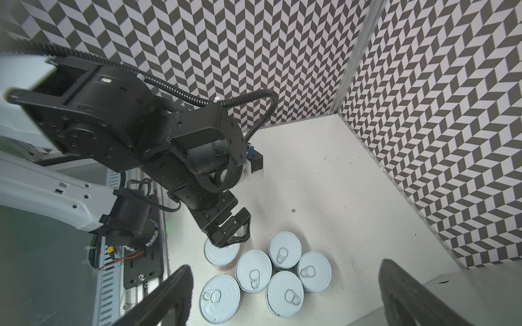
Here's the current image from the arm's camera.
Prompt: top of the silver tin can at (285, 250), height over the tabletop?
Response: 61 mm

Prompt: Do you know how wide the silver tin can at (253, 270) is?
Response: 73 mm

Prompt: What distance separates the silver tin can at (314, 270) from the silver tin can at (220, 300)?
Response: 193 mm

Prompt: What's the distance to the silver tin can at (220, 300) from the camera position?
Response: 336 mm

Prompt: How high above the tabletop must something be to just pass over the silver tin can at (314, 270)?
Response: 60 mm

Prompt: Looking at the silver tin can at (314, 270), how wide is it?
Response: 72 mm

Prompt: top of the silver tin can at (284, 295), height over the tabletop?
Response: 60 mm

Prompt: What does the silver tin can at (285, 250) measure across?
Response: 73 mm

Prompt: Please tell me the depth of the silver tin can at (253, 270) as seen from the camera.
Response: 372 mm

